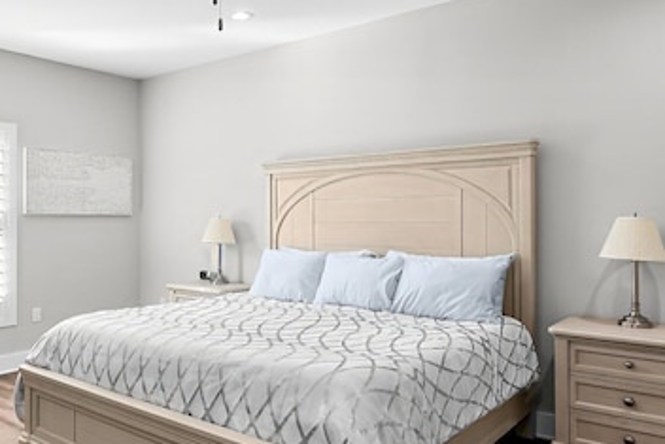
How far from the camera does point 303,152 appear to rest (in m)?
4.83

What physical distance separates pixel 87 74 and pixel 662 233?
463 cm

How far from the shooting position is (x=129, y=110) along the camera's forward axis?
5817 millimetres

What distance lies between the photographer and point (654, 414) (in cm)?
317

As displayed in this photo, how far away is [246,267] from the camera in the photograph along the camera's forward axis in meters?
5.17

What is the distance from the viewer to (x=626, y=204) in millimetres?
3612

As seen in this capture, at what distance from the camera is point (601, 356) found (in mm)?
3285

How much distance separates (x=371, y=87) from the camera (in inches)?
177

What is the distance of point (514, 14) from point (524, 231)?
1330 mm

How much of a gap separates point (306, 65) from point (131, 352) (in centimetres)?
287

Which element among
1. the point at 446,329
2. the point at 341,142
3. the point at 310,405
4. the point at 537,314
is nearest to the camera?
the point at 310,405

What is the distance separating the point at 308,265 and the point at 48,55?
9.62 ft

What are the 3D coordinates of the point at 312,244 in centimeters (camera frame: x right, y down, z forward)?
(-17, 17, 464)

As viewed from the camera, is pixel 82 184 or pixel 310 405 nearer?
pixel 310 405

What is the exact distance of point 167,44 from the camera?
15.6ft

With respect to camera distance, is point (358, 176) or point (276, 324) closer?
point (276, 324)

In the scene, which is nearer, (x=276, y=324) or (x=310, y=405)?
(x=310, y=405)

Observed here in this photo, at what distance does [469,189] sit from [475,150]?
25 cm

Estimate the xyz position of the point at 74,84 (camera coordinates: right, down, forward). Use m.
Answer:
(-2.36, -1.26, 5.28)

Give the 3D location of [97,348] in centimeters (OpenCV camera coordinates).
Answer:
(-115, 62, 284)

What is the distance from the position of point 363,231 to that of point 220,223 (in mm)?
1357

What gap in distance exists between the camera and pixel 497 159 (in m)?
3.90

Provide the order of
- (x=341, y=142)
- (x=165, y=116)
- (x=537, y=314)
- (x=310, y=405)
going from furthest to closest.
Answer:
(x=165, y=116)
(x=341, y=142)
(x=537, y=314)
(x=310, y=405)
